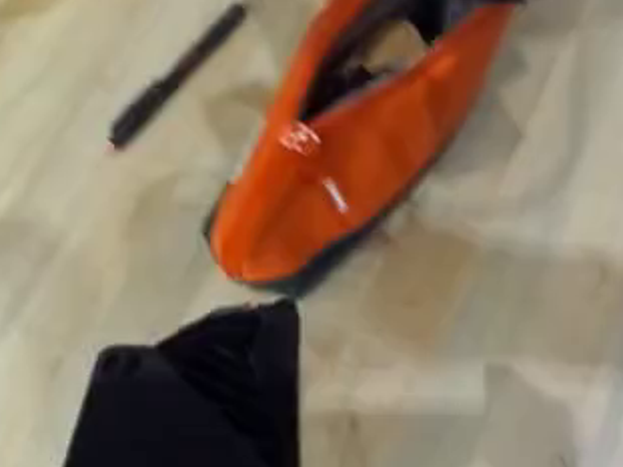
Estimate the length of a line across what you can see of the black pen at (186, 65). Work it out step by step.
Actual span ≈ 12.9 cm
Edges: (110, 142), (246, 6)
Span in the image = sqrt((246 - 110)^2 + (142 - 6)^2) = 192 px
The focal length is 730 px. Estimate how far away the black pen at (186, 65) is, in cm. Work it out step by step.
Distance = focal length * actual span / span in the image = 730 * 12.9 / 192 = 49.0 cm
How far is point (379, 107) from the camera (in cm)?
36.7
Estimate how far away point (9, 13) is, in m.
0.502
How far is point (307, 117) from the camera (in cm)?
36.3
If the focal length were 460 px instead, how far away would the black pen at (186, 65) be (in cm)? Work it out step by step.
Distance = focal length * actual span / span in the image = 460 * 12.9 / 192 = 30.9 cm
